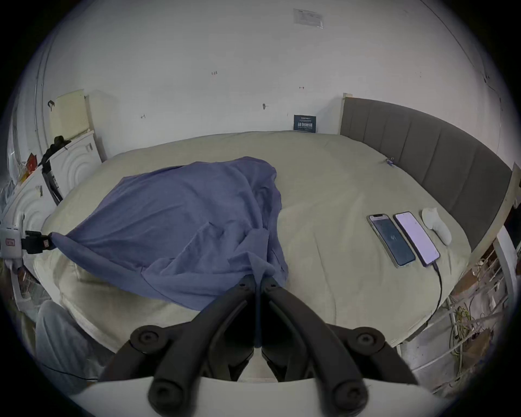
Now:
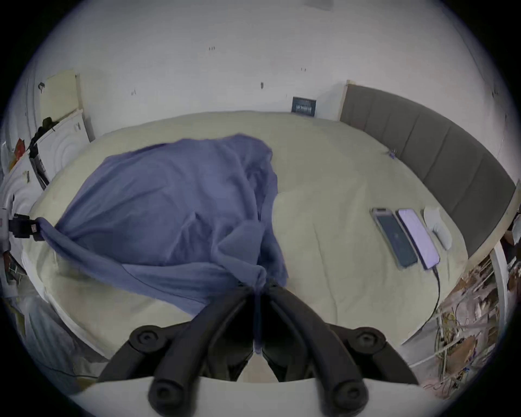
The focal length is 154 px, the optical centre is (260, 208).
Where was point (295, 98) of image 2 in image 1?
[296, 116]
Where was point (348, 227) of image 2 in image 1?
[346, 234]
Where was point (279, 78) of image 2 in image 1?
[279, 97]
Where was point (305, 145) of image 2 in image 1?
[306, 162]
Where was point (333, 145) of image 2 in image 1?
[333, 160]
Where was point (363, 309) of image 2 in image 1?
[361, 305]
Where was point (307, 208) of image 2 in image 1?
[308, 219]
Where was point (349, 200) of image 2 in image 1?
[347, 209]
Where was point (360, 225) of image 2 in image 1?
[357, 231]
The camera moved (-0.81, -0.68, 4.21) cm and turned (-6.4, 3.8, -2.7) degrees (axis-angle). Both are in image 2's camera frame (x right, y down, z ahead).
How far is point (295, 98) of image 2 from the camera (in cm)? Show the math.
Same point in image 1: (296, 116)
Lens distortion: too large to triangulate
Estimated depth ≈ 87.9 cm
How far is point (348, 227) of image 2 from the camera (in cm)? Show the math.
Same point in image 1: (346, 234)
Lens distortion: too large to triangulate
Estimated depth ≈ 24.4 cm
